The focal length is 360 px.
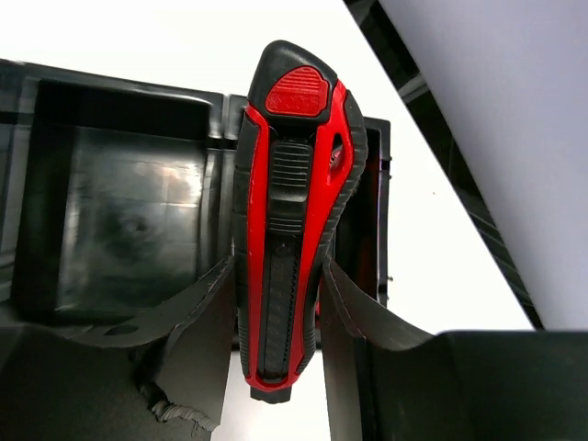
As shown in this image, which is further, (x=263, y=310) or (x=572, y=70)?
(x=572, y=70)

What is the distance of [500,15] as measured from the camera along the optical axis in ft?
0.880

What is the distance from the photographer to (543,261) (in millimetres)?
354

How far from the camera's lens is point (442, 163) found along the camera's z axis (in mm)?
384

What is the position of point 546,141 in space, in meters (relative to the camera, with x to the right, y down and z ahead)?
(0.206, -0.069, 0.290)

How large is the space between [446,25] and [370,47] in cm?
8.5

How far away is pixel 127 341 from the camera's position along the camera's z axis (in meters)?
0.063

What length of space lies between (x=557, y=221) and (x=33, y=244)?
41.1cm

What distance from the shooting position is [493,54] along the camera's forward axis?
29.0 centimetres

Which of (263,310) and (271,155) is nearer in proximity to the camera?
(271,155)

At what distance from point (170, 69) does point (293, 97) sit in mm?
249

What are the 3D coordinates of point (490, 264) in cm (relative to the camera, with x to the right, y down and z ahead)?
(20.3, 4.0, 37.1)

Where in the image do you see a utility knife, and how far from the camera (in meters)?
(292,184), 0.113 meters

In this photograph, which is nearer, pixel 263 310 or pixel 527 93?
pixel 263 310

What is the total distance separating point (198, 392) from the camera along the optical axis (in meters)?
0.081

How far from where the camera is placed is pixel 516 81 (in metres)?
0.285

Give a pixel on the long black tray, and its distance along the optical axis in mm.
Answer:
(119,87), 220 mm

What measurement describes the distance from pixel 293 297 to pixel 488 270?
0.310m

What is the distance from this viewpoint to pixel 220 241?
0.741 ft
